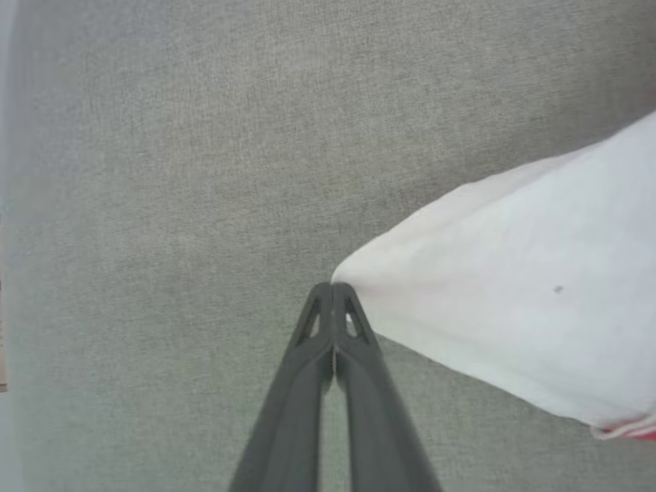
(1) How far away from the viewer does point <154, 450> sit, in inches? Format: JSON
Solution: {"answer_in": 6.9}
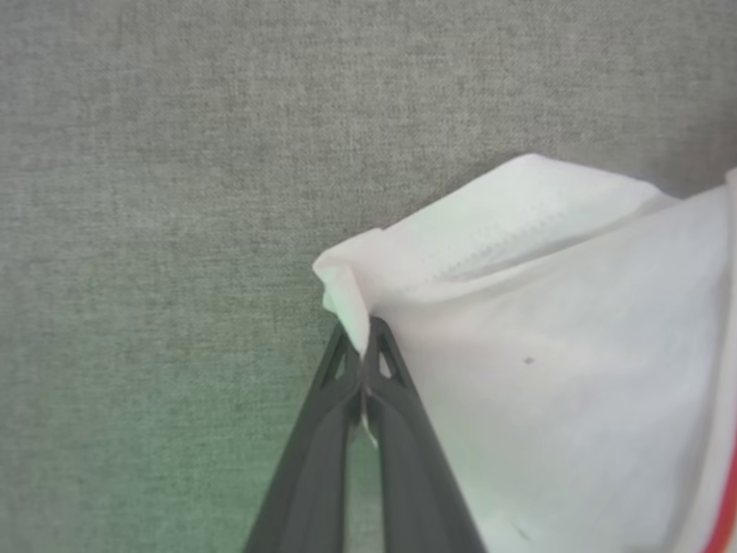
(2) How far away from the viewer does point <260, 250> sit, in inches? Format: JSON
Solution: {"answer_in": 4.0}
